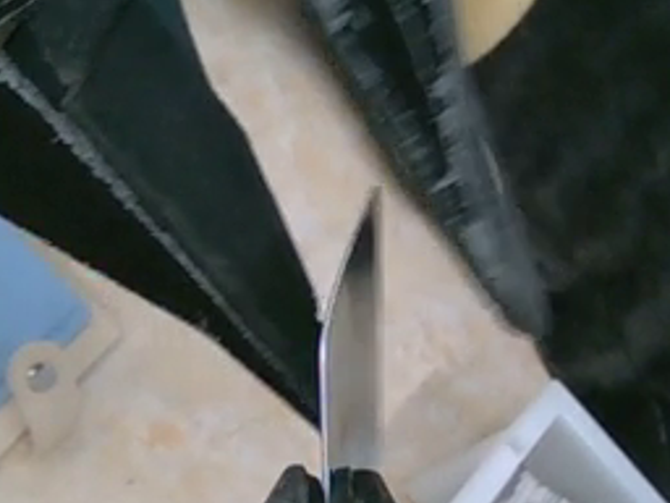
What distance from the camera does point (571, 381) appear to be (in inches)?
20.52

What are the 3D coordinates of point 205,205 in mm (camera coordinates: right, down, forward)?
(-19, -7, 173)

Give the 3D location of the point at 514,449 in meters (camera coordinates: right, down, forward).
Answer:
(0.065, 0.072, 0.408)

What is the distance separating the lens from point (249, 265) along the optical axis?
175 millimetres

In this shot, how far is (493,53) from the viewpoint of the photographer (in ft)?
1.513

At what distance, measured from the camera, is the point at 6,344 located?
41.5cm

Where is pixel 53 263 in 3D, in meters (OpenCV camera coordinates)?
(-0.108, 0.005, 0.439)

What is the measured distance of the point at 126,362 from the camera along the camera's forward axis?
438 millimetres

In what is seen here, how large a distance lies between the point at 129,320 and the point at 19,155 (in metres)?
0.292

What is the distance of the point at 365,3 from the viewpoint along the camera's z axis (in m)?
0.146

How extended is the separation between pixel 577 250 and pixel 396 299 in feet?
0.270

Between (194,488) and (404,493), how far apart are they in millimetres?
92

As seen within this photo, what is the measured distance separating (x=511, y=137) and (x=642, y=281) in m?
0.084

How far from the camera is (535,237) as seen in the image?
0.503 meters

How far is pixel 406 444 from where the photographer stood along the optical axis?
1.571ft

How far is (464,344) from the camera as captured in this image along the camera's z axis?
0.513m
